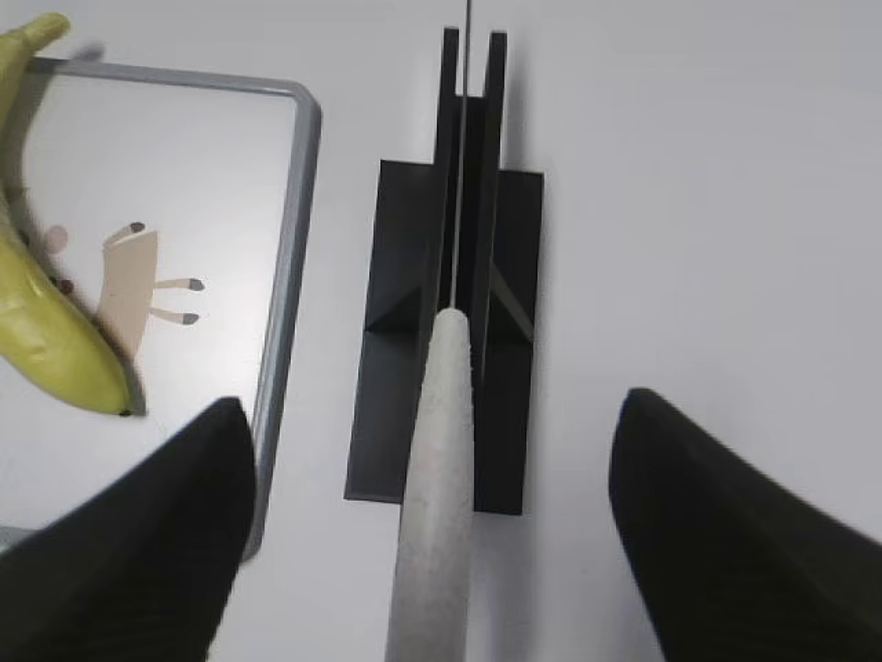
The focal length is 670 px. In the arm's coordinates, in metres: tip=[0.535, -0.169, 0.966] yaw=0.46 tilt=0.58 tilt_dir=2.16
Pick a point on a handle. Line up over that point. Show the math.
Handle: at (438, 470)
Where the gripper would land: (450, 436)
Error right in the image ≈ -0.003 m
Error up in the image ≈ -0.009 m
Image right, in the arm's axes = (cos(yaw), sin(yaw)) = (cos(0.46), sin(0.46)) = (0.896, 0.444)
Image up, in the arm's axes = (-sin(yaw), cos(yaw)) = (-0.444, 0.896)
Move = error right * image right + error up * image up = -0.003 * (0.896, 0.444) + (-0.009) * (-0.444, 0.896) = (0.001, -0.009) m
Goal = tip + move = (0.535, -0.169) + (0.001, -0.009) = (0.536, -0.178) m
Length of the move = sqrt(0.001^2 + (-0.009)^2) = 0.009 m
Lined up before the move (within 0.02 m)? 0.009 < 0.02, so yes
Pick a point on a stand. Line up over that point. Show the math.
Stand: at (443, 276)
Where the gripper would land: (450, 436)
Error right in the image ≈ -0.003 m
Error up in the image ≈ 0.044 m
Image right, in the arm's axes = (cos(yaw), sin(yaw)) = (cos(0.46), sin(0.46)) = (0.896, 0.444)
Image up, in the arm's axes = (-sin(yaw), cos(yaw)) = (-0.444, 0.896)
Move = error right * image right + error up * image up = -0.003 * (0.896, 0.444) + 0.044 * (-0.444, 0.896) = (-0.022, 0.038) m
Goal = tip + move = (0.535, -0.169) + (-0.022, 0.038) = (0.513, -0.131) m
Length of the move = sqrt((-0.022)^2 + 0.038^2) = 0.044 m
Lined up before the move (within 0.02 m)? 0.044 >= 0.02, so no
